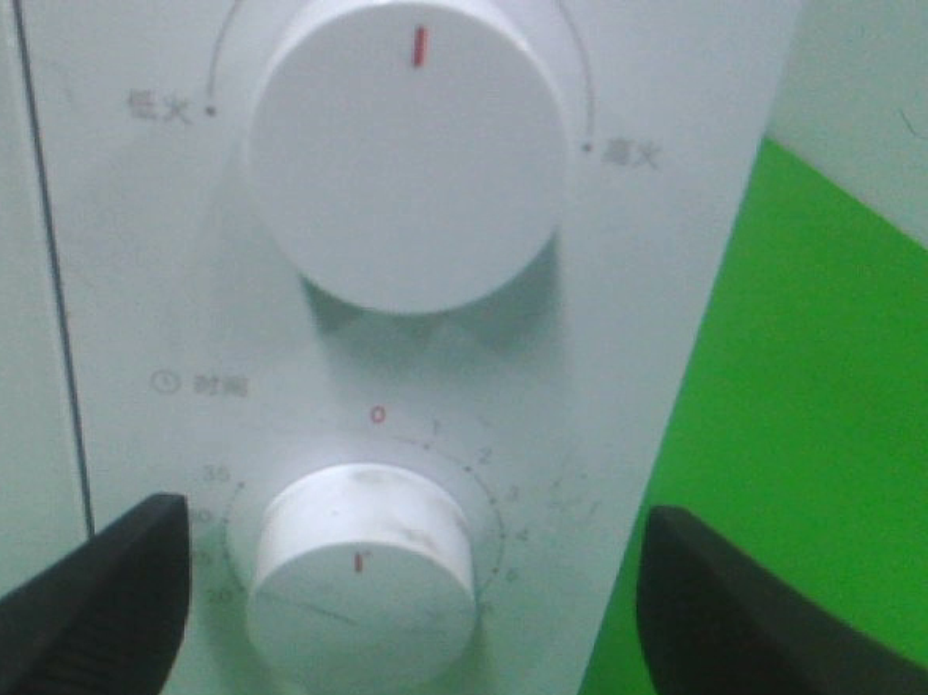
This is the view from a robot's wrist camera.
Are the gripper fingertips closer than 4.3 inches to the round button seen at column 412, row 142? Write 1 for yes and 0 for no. 1
